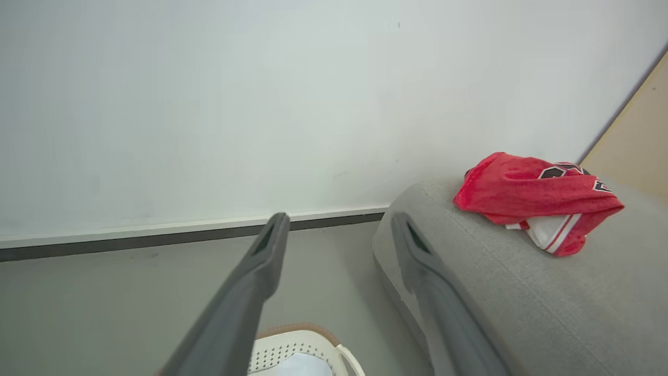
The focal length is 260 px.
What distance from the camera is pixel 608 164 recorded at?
3.706 ft

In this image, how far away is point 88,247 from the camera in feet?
1.921

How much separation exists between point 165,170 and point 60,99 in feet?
0.676

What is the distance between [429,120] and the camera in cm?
76.9

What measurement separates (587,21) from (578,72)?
197 mm

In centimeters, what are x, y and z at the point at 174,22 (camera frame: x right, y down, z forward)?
(-26.8, -30.0, 41.6)

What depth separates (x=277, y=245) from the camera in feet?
0.308

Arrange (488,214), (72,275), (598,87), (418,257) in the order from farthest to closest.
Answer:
1. (598,87)
2. (72,275)
3. (488,214)
4. (418,257)

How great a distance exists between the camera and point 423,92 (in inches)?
27.40

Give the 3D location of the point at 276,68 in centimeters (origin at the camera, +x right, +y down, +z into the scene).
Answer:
(-11.7, -27.1, 52.2)

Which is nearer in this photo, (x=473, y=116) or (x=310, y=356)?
(x=310, y=356)

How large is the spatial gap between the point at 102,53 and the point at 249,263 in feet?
1.789

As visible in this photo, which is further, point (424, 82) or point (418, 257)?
point (424, 82)

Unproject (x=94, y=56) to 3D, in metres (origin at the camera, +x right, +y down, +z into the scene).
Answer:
(-0.396, -0.237, 0.399)

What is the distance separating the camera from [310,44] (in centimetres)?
51.8

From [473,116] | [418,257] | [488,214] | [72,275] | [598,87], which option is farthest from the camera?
[598,87]

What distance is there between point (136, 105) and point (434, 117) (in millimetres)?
748

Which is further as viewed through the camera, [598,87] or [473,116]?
[598,87]

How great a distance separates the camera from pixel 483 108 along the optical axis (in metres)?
0.822

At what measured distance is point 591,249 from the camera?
0.429 meters

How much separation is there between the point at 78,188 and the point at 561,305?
2.931ft

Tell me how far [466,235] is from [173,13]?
637 mm

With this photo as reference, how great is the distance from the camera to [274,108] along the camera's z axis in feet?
1.873
